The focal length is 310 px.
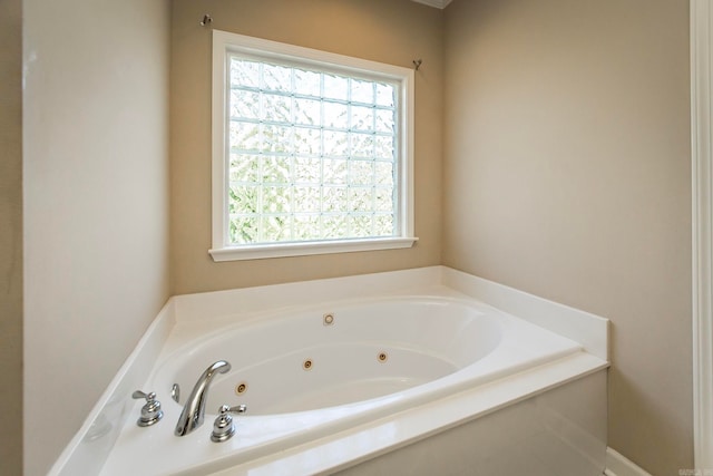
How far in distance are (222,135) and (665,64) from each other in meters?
2.00

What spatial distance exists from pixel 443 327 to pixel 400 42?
1.99m

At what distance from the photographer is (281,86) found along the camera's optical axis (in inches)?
77.5

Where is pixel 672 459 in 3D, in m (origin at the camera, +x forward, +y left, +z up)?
(1.14, -1.17, -0.82)

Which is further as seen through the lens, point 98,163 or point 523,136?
point 523,136

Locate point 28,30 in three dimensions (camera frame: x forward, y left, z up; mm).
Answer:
(552, 588, 372)

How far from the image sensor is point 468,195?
2125 mm

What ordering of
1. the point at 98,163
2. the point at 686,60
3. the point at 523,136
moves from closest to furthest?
the point at 98,163 → the point at 686,60 → the point at 523,136

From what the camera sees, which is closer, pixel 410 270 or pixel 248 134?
pixel 248 134

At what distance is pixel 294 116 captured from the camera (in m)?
2.00

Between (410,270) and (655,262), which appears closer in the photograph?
(655,262)

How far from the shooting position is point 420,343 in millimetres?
2035

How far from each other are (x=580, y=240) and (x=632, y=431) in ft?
2.66

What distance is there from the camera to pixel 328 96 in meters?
2.10

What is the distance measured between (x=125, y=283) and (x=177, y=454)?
1.80 feet

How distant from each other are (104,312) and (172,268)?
0.89 m

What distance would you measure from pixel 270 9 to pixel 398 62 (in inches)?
35.1

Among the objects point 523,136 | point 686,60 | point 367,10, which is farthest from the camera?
point 367,10

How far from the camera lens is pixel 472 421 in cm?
102

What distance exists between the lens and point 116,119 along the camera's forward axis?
0.96 metres

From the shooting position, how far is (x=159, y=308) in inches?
57.9

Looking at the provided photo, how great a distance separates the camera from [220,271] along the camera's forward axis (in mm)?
1793

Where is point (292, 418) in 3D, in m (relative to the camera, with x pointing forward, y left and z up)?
(0.95, 0.20, -0.56)
